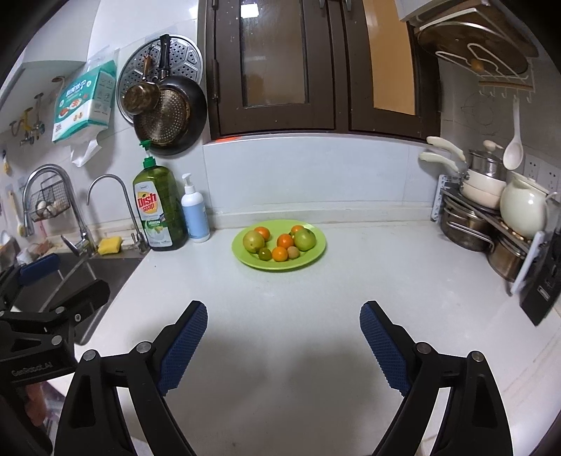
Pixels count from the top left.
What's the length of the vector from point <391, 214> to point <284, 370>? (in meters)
0.551 meters
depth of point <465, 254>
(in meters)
0.443 meters
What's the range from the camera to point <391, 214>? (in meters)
0.608 meters
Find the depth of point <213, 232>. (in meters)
0.609 meters
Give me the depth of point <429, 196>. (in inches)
23.4 inches
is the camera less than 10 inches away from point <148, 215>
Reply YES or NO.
NO
